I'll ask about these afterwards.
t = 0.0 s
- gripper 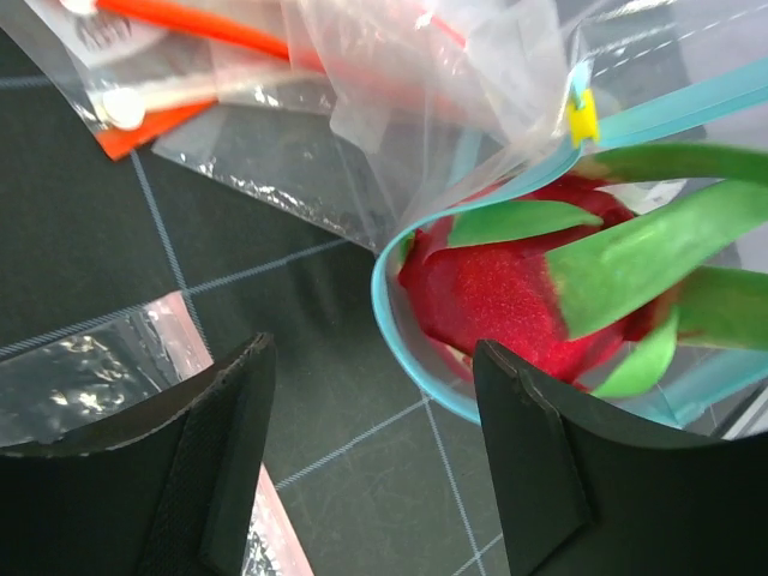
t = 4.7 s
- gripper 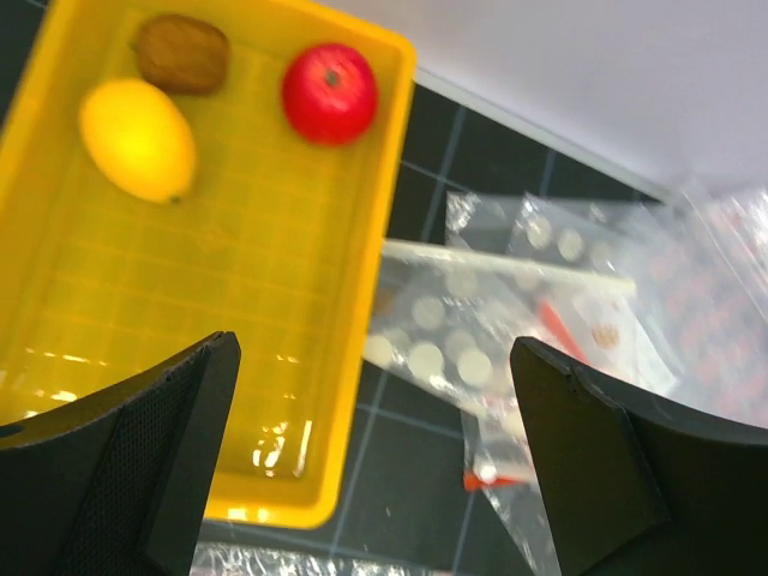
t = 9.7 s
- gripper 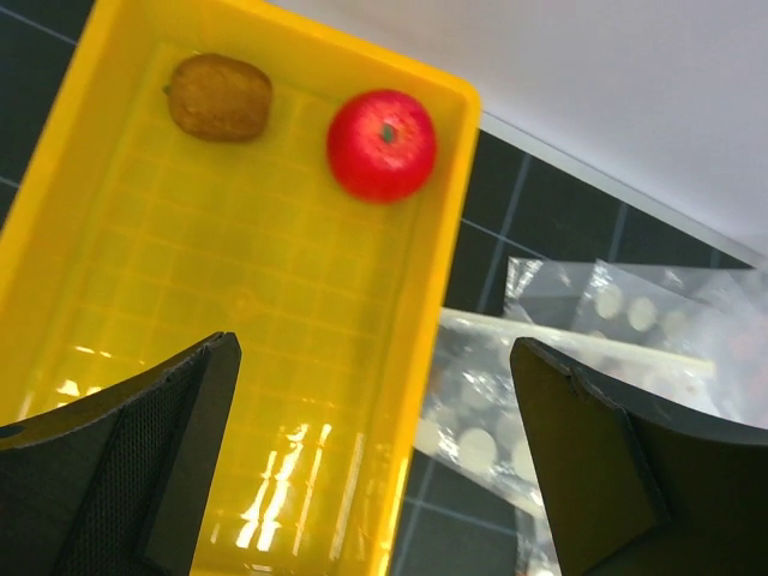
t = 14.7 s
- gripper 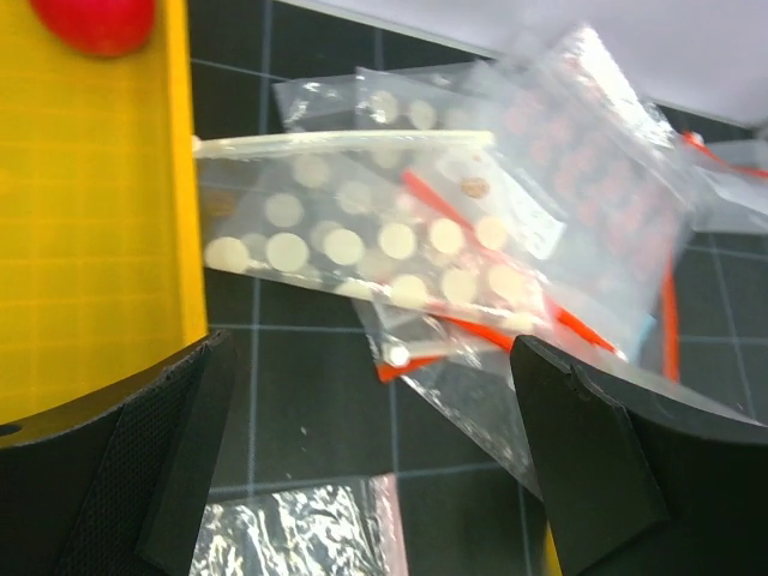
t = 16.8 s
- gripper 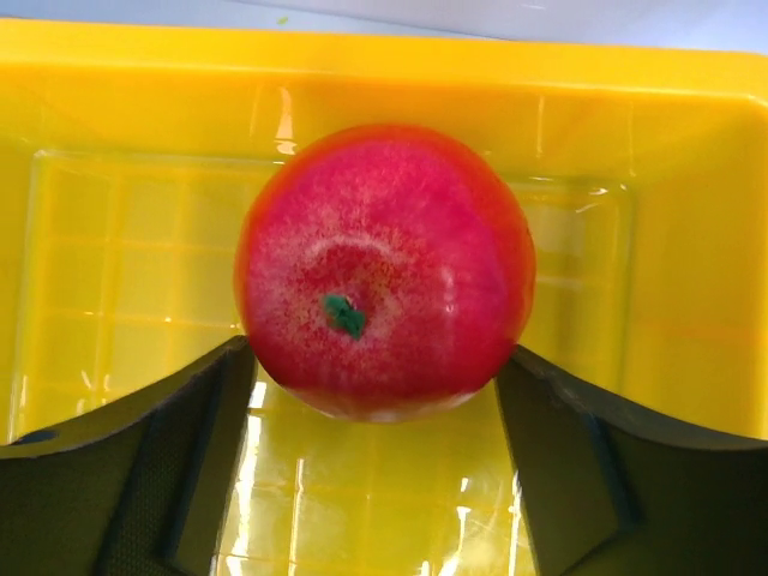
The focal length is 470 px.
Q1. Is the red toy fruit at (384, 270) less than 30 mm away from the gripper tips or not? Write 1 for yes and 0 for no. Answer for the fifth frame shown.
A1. 0

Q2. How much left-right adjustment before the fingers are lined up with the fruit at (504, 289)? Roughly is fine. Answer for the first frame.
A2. right: 47 mm

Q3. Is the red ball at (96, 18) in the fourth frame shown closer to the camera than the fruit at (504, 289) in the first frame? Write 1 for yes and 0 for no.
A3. 0

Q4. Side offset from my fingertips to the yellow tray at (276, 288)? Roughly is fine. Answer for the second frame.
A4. left: 81 mm

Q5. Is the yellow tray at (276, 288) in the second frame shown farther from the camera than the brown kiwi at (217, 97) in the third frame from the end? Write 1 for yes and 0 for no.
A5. 1

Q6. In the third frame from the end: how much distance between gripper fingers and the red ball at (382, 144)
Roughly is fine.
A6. 185 mm

